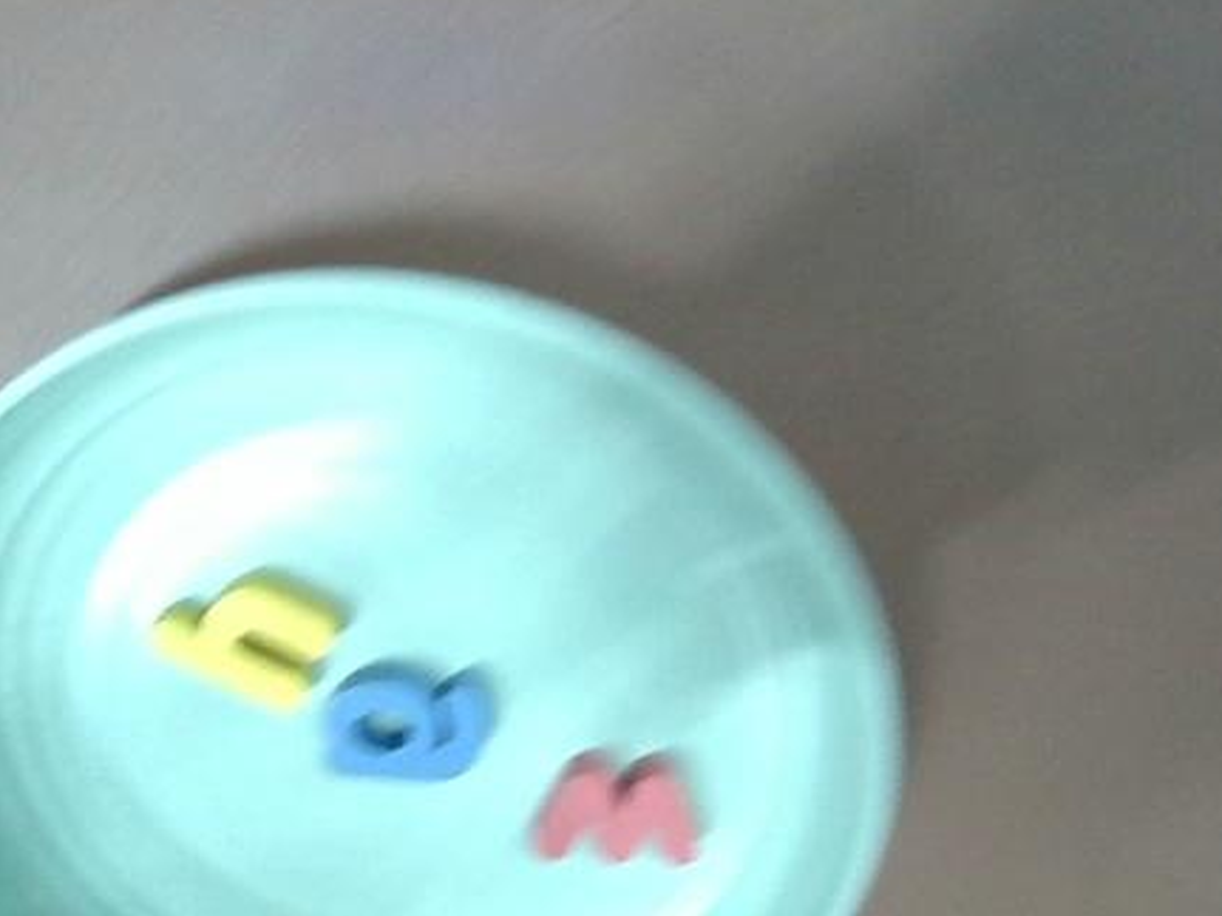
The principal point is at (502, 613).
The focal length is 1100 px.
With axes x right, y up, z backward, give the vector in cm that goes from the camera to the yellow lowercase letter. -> (-5.0, -0.5, -22.1)
